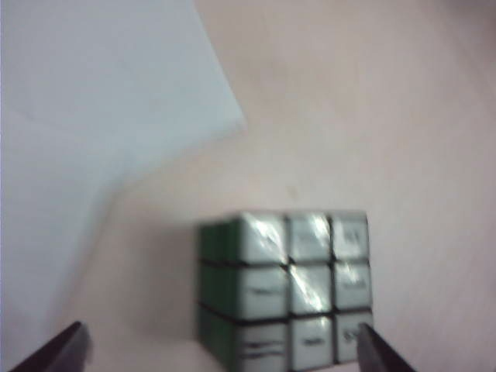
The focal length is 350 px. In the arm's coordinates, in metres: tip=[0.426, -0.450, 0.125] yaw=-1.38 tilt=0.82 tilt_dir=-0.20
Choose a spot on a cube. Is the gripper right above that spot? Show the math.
Cube: at (284, 286)
Where the gripper would land: (170, 302)
Offset right in the image ≈ 0.030 m
Offset up in the image ≈ 0.011 m
Image right, in the arm's axes = (cos(yaw), sin(yaw)) = (cos(-1.38), sin(-1.38)) = (0.190, -0.982)
Image up, in the arm's axes = (-sin(yaw), cos(yaw)) = (0.982, 0.190)
Move = offset right × image right + offset up × image up = 0.030 × (0.190, -0.982) + 0.011 × (0.982, 0.190) = (0.017, -0.027) m
Target = tip + move = (0.426, -0.450) + (0.017, -0.027) = (0.443, -0.477) m
Distance to move = √(0.017² + (-0.027)²) = 0.032 m
Lined up (within 0.02 m)? 0.032 ≥ 0.02, so no
